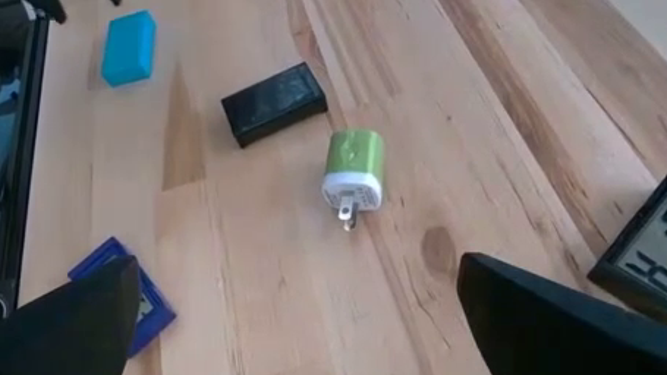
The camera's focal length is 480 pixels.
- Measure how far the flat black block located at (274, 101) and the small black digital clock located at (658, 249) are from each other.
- 208 mm
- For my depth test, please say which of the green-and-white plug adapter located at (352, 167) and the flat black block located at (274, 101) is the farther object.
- the flat black block
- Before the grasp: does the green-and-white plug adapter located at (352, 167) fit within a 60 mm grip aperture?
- yes
